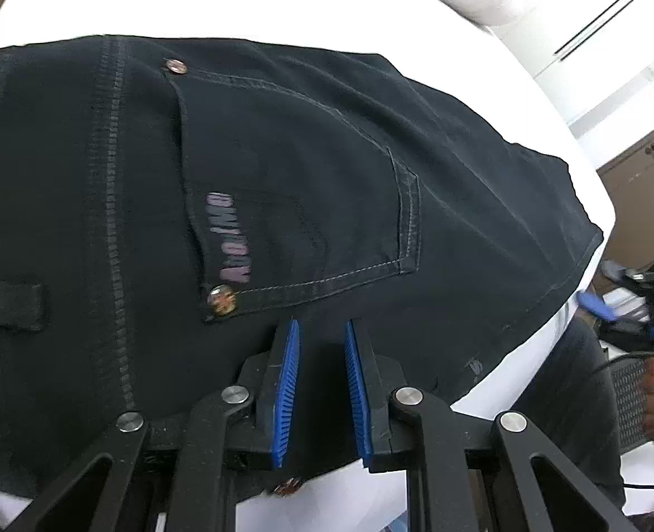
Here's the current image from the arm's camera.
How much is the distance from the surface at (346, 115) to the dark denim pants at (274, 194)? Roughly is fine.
roughly 94 mm
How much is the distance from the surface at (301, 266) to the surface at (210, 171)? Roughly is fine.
roughly 54 mm
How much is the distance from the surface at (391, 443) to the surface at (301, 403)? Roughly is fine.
roughly 53 mm
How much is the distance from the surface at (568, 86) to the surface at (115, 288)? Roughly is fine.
roughly 2613 mm
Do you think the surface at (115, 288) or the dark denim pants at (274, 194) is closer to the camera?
the surface at (115, 288)
